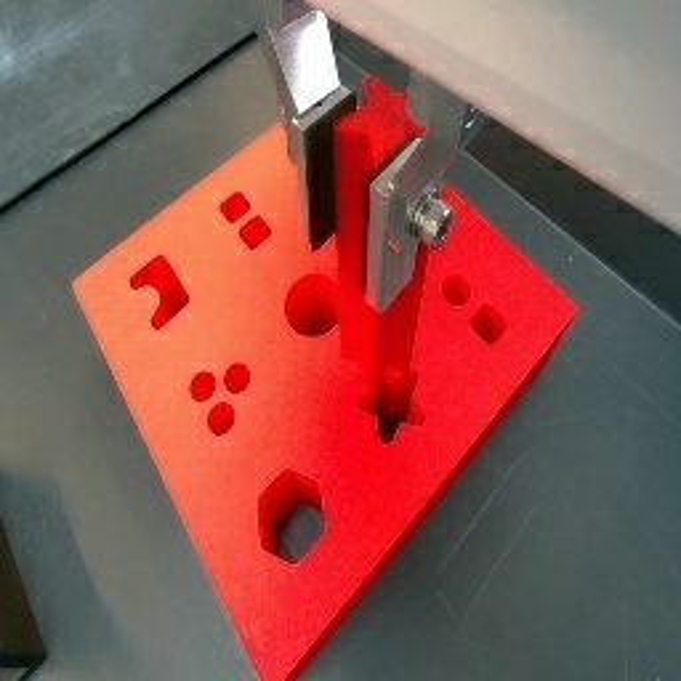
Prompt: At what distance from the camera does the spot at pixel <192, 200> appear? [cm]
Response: Somewhere near 29.8 centimeters.

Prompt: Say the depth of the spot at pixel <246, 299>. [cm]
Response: It's roughly 26.1 centimeters from the lens.

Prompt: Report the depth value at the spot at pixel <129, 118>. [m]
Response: Close to 0.415 meters.

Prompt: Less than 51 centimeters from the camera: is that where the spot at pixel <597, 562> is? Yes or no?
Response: yes

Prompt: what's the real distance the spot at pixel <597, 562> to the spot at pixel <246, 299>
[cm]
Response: It's about 23.9 centimeters.

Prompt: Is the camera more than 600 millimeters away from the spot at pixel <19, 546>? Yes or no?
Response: no

